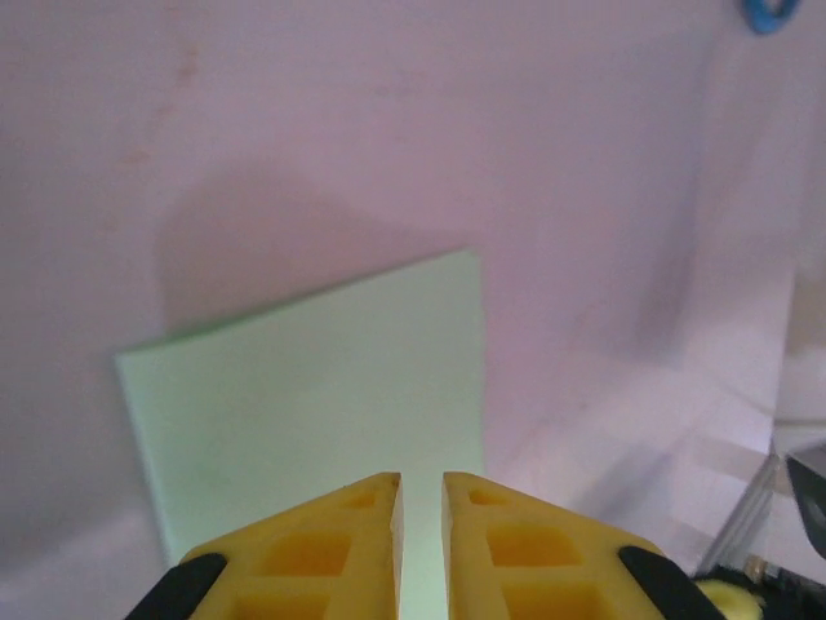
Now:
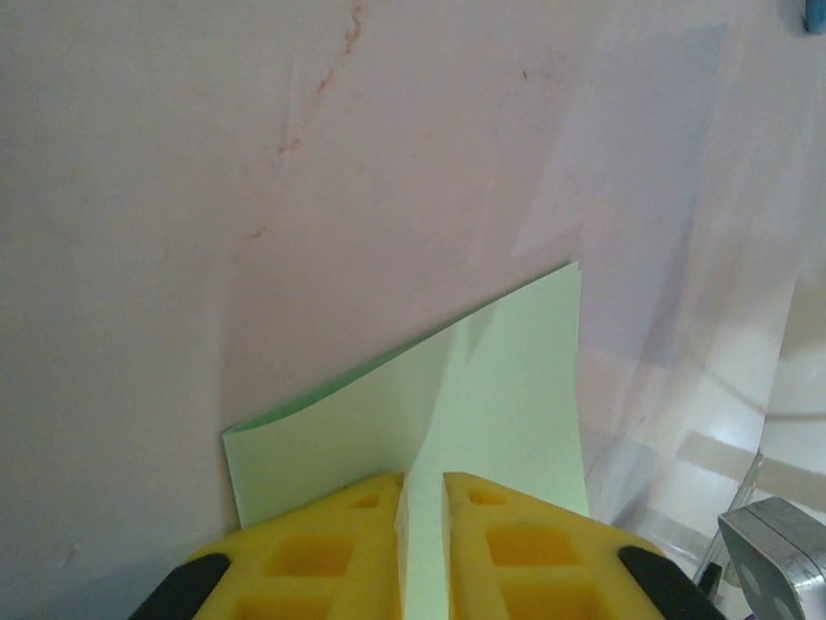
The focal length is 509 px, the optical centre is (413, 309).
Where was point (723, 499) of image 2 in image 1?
[725, 498]
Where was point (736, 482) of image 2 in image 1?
[741, 482]
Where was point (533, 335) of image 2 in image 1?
[434, 306]
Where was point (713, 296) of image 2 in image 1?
[670, 286]
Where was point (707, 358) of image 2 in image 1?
[673, 347]
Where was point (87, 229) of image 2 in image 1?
out of view
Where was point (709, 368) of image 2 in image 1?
[677, 358]
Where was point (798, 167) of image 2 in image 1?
[772, 163]
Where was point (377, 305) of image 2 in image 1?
[259, 269]
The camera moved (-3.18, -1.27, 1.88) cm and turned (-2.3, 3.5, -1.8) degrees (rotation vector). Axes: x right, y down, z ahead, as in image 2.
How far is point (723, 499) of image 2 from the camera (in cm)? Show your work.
Match in image 1: (725, 498)
Lens distortion: small
With the camera's turn undone = (725, 498) rotated by (2.3, -3.5, 1.8) degrees = (674, 478)
Shift in x = 674 - 723 = -49 px
Pixels from centre = 674 - 413 = 261 px
Depth = (focal length * move right - pixels from centre * move ahead) / shift = (509 * (-3.18) - 261 * 1.88) / (-49) = (-1618.62 - 490.68) / (-49) = -2109.3 / (-49) = 43.0 cm
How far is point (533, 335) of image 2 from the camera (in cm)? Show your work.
Match in image 1: (434, 306)
Lens distortion: small
With the camera's turn undone = (434, 306) rotated by (2.3, -3.5, 1.8) degrees = (403, 286)
Shift in x = 403 - 533 = -130 px
Pixels from centre = 403 - 413 = -10 px
Depth = (focal length * move right - pixels from centre * move ahead) / shift = (509 * (-3.18) - (-10) * 1.88) / (-130) = (-1618.62 - (-18.8)) / (-130) = -1599.82 / (-130) = 12.3 cm
